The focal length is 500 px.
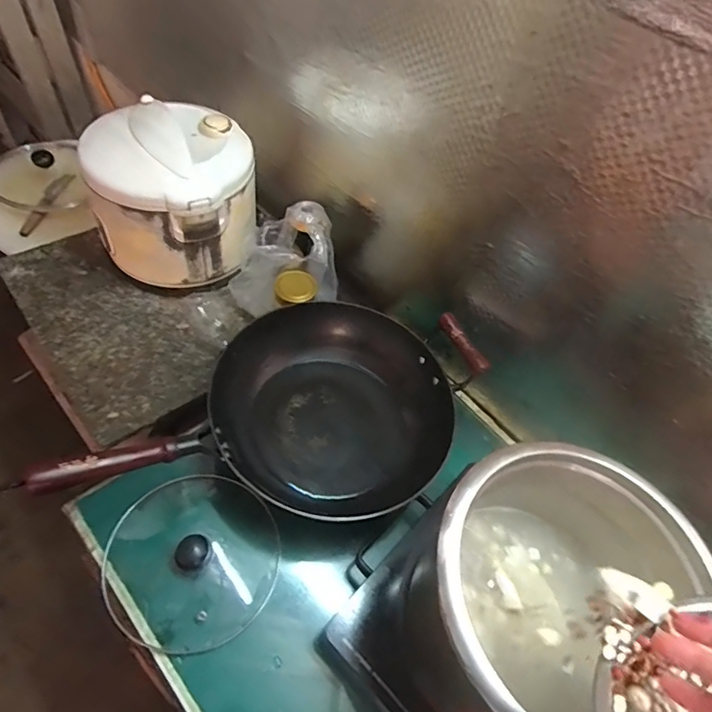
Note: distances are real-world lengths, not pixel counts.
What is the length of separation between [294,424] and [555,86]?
1.830 ft

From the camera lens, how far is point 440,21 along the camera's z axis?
59.8 cm

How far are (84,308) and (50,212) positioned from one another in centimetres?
36.8

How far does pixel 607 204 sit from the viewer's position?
56.3 centimetres

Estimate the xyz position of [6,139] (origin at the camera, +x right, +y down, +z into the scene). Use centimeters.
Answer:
(-120.7, -74.8, 171.8)

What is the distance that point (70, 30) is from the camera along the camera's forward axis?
4.651 ft

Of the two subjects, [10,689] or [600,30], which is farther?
[10,689]

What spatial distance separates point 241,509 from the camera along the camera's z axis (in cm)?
80.2

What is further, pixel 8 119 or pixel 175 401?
pixel 8 119

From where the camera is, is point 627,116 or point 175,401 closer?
point 627,116

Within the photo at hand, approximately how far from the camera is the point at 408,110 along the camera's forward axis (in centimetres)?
69.8

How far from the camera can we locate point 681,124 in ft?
1.520

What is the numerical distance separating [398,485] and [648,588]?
36.5cm

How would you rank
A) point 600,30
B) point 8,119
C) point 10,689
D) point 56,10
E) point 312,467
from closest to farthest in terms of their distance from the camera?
point 600,30
point 312,467
point 10,689
point 56,10
point 8,119

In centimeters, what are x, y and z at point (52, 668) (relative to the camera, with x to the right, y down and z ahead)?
(-78.5, 80.9, 128.5)

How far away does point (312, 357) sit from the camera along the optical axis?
31.61 inches

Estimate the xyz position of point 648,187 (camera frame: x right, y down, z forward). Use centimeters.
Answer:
(30.1, -17.3, 51.2)

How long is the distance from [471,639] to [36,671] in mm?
1394

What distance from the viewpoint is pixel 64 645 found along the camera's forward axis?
1311mm

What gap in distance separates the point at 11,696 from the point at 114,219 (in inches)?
48.71

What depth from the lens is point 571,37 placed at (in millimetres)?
503

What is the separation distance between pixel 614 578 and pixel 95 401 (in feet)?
2.385

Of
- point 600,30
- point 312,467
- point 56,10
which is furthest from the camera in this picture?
point 56,10
